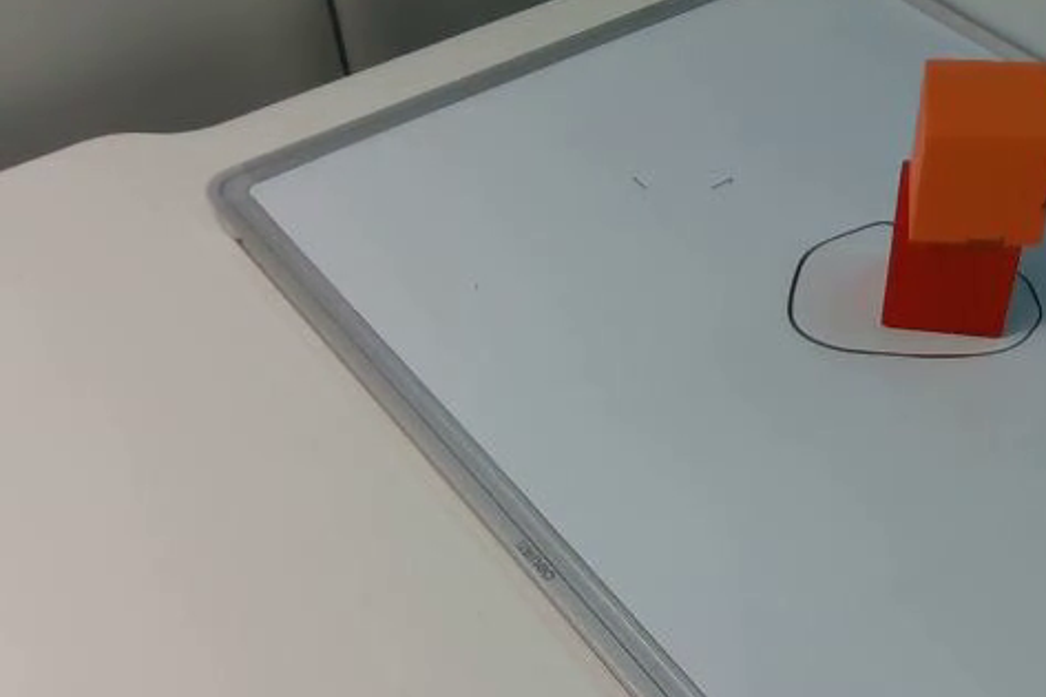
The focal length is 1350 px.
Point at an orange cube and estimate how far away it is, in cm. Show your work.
Position in the image: (989, 138)
Edges: (984, 239), (991, 63)
Size in the image = √((991 − 984)² + (239 − 63)²) = 176 px
Real size ≈ 6.5 cm
Depth = focal length × real size ÷ size in the image = 1350 × 6.5 ÷ 176 = 49.9 cm
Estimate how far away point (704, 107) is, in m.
0.69
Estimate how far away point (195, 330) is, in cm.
59.1
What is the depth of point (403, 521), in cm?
51.8
